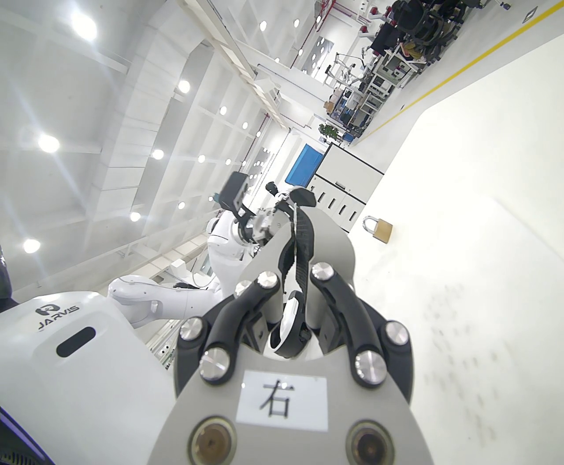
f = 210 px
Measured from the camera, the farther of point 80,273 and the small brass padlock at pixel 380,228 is point 80,273.
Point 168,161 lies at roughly four hundred sixty-seven centimetres from the camera.
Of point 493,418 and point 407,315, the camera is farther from point 407,315.
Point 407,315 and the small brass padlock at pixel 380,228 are twenty centimetres apart.
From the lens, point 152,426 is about thirty-two centimetres away.
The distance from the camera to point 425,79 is three hundred eighty centimetres.
